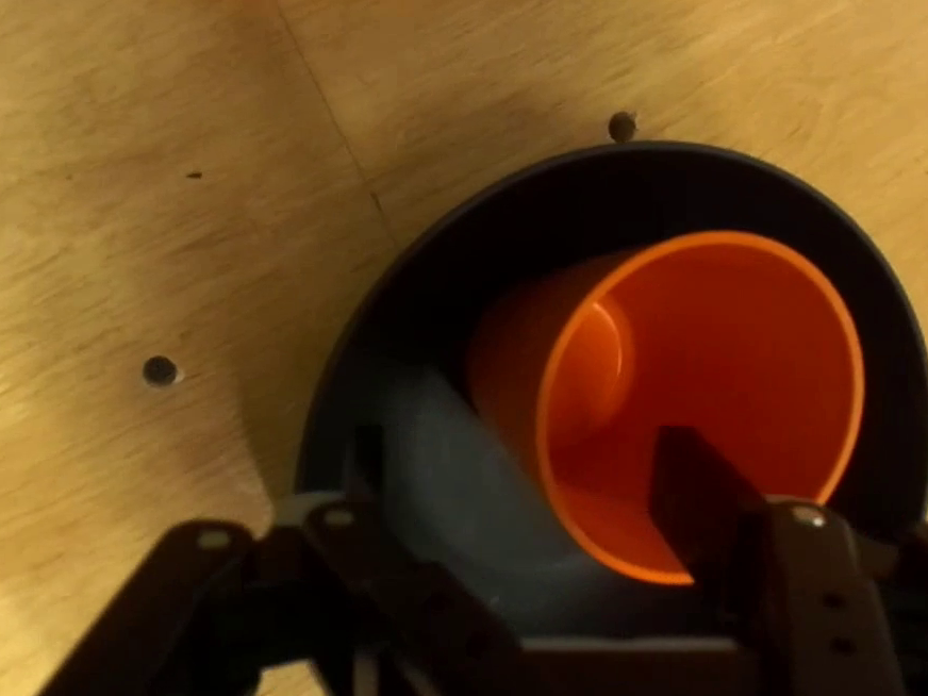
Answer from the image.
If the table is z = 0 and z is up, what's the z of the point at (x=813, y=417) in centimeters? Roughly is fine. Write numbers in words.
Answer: seven centimetres
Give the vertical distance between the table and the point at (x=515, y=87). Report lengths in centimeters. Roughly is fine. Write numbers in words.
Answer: zero centimetres
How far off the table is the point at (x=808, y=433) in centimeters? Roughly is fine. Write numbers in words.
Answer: seven centimetres
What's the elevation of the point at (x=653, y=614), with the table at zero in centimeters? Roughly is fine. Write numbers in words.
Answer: two centimetres
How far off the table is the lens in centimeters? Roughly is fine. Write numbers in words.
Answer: twenty-three centimetres
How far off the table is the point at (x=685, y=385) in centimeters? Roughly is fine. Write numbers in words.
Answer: three centimetres
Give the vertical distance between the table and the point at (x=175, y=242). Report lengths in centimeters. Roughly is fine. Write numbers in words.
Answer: zero centimetres
